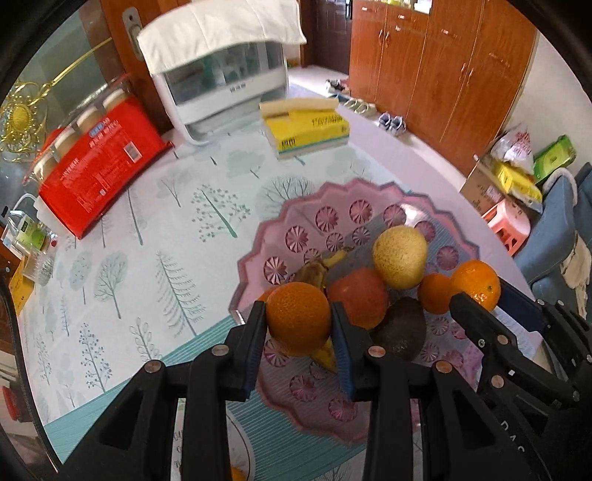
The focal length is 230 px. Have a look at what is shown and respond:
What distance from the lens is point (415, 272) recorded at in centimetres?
19.6

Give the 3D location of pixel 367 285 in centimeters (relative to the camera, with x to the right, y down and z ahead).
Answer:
(6.7, 3.1, 19.9)

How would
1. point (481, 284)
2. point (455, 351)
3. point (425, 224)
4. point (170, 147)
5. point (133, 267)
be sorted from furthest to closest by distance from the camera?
point (170, 147), point (133, 267), point (425, 224), point (455, 351), point (481, 284)

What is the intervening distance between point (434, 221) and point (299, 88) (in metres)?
0.51

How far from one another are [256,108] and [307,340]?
483 mm

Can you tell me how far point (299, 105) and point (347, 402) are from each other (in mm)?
414

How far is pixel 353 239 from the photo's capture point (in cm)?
26.9

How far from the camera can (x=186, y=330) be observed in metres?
0.25

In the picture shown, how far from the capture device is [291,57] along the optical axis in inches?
88.63

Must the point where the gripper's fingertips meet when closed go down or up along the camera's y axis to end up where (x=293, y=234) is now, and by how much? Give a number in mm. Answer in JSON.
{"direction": "up", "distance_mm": 53}

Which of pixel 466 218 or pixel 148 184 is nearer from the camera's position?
pixel 466 218

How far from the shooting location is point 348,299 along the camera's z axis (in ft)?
0.65

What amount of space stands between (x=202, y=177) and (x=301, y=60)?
312.8 cm

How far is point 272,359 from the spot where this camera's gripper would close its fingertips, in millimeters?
87

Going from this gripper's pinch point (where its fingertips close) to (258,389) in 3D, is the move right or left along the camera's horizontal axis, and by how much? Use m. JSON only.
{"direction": "left", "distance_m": 0.030}

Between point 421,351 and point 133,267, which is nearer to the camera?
point 421,351

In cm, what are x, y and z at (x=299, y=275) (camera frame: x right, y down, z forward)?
(0.5, 2.5, 23.2)

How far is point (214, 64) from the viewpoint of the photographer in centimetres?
28.7

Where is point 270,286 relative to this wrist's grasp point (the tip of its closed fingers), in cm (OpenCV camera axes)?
(-2.4, 0.1, 9.7)

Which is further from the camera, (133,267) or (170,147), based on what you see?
(170,147)

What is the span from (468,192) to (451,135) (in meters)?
0.45

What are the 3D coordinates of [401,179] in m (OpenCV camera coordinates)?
(0.180, -0.121, 0.340)

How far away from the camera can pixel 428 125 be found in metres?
1.32

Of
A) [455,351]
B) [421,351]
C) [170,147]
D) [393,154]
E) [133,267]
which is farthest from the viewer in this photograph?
[170,147]

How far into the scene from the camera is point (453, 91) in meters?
0.94

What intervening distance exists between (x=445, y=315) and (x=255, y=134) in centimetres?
44.4

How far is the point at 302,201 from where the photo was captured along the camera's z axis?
24.3cm
